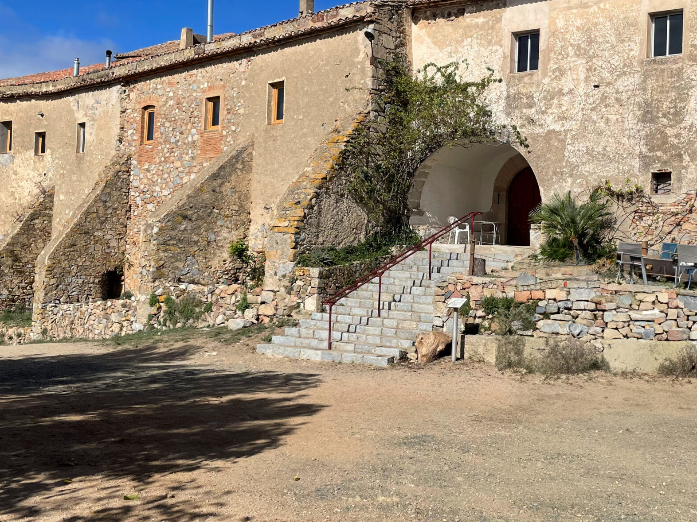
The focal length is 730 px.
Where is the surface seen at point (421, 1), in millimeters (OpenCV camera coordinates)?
(1675, -5958, 16452)

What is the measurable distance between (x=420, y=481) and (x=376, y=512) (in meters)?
0.79

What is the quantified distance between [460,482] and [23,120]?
23.6m

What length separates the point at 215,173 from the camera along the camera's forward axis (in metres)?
18.0

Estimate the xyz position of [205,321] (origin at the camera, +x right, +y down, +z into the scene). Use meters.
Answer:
(-2.99, 1.26, 16.15)

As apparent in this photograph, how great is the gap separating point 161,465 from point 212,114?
1468 cm

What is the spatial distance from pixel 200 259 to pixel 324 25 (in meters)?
6.13

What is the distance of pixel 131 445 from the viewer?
721cm

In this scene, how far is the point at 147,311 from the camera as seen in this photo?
17.1 m

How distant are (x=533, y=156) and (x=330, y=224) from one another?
4.58 metres

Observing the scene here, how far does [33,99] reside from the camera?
82.9 feet

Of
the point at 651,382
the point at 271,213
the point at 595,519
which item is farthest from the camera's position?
the point at 271,213

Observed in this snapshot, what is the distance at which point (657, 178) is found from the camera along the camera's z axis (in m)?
14.0

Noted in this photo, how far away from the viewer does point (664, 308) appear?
10.2 metres

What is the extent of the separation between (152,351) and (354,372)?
4.81 m

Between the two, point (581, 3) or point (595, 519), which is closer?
point (595, 519)

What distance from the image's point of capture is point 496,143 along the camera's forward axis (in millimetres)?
16137

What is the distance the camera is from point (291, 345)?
42.6ft

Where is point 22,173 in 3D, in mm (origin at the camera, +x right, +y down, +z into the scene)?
(-10635, -2936, 25408)

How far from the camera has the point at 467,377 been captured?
10.5 meters

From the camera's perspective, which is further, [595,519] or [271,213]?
[271,213]

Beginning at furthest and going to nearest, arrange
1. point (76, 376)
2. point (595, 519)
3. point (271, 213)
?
point (271, 213) → point (76, 376) → point (595, 519)

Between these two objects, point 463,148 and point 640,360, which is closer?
point 640,360
